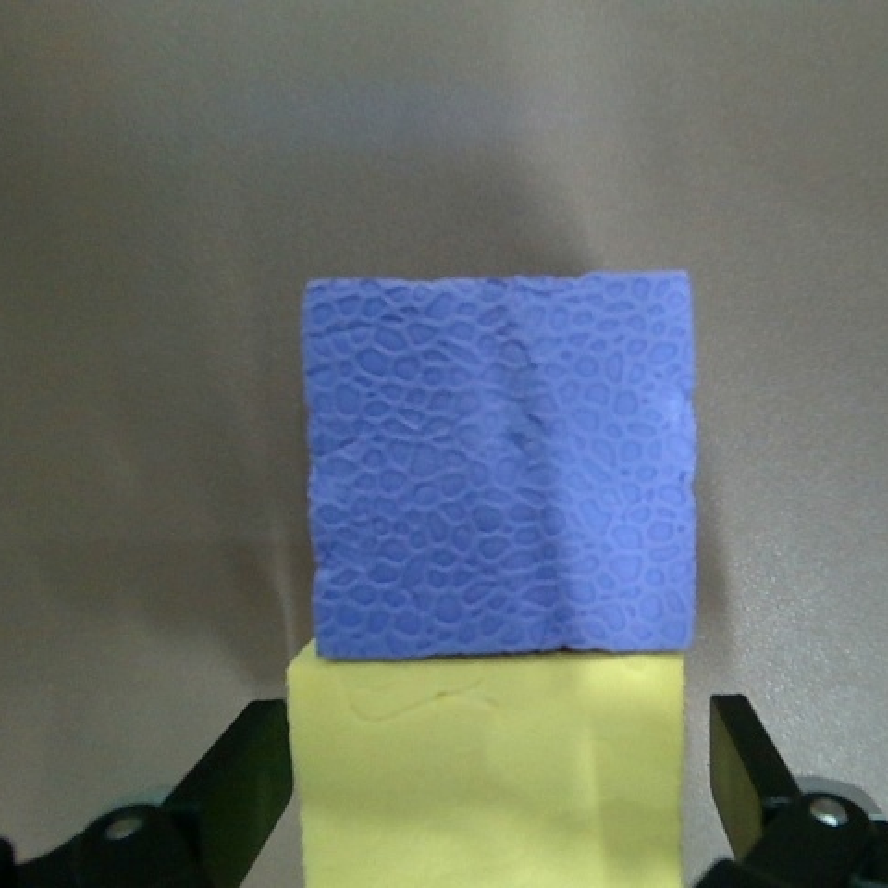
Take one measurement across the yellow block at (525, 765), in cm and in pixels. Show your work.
Real span ≈ 6.1 cm
Endpoints: (295, 765), (679, 765)
Span in the image = 679 - 295 = 384 px
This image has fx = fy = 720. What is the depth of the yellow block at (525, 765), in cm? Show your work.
Depth = focal length * real span / span in the image = 720 * 6.1 / 384 = 11.4 cm
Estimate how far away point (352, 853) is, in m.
0.12
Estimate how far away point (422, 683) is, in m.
0.11
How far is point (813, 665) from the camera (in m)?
0.17
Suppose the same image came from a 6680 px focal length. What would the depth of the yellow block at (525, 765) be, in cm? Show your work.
Depth = focal length * real span / span in the image = 6680 * 6.1 / 384 = 106.1 cm
